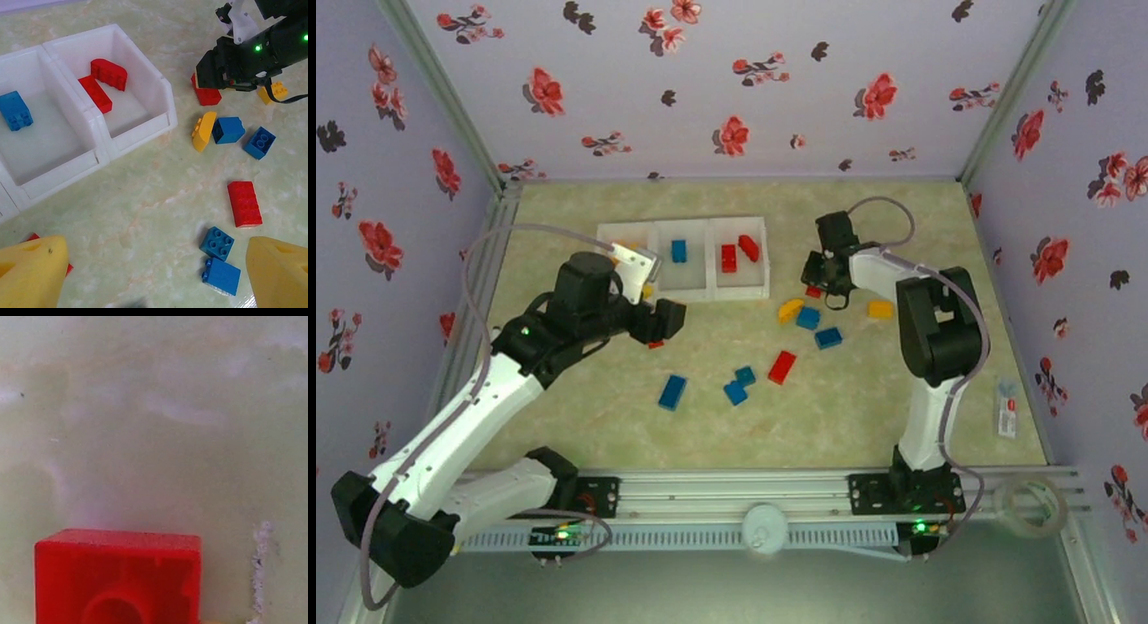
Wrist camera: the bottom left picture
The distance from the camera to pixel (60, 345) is eleven centimetres.
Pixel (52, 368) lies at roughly eleven centimetres from the camera.
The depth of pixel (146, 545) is nine centimetres.
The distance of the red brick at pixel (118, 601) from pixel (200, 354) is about six centimetres.
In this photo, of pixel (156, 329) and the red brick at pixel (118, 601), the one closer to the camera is the red brick at pixel (118, 601).
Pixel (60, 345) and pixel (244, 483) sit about six centimetres from each other.
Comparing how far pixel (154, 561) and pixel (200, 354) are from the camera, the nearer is pixel (154, 561).
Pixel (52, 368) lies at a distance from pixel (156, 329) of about three centimetres.
